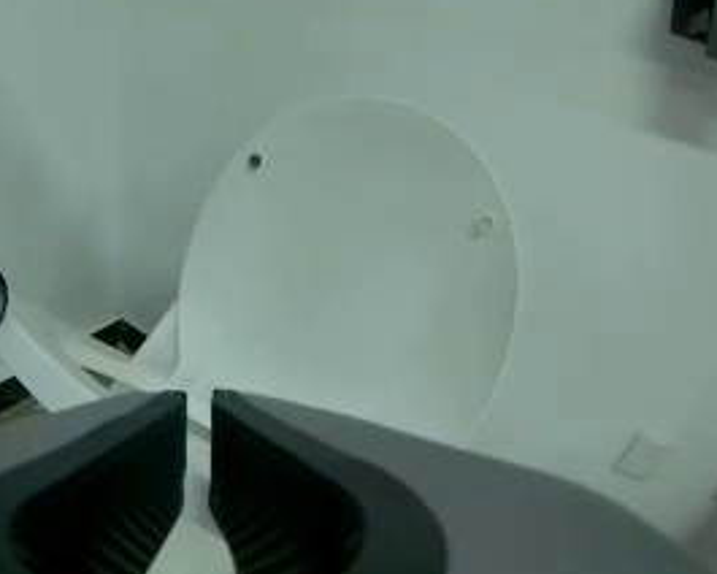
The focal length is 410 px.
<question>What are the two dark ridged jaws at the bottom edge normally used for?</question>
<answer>Gripping and picking things up.</answer>
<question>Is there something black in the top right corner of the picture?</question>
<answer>Yes, there is.</answer>
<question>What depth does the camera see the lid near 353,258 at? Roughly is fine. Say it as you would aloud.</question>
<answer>forty-five centimetres</answer>
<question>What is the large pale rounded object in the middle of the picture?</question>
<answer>It looks like a raised toilet lid.</answer>
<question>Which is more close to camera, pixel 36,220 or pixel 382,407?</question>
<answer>pixel 382,407</answer>
